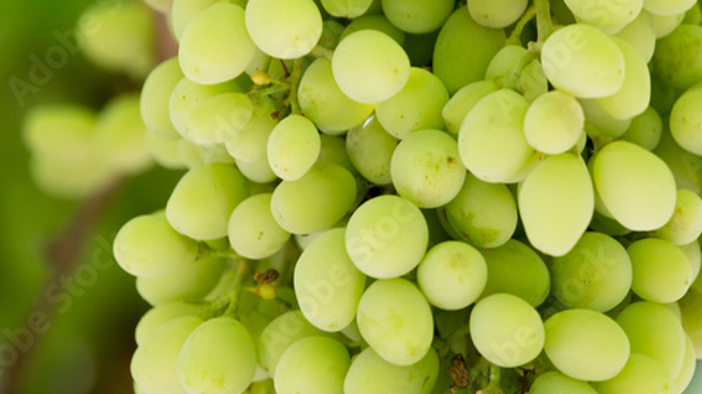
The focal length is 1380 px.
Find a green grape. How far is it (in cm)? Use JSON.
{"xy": [556, 204], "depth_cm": 29.5}
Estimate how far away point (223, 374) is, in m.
0.320
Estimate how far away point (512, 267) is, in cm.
31.5
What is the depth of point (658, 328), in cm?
31.7
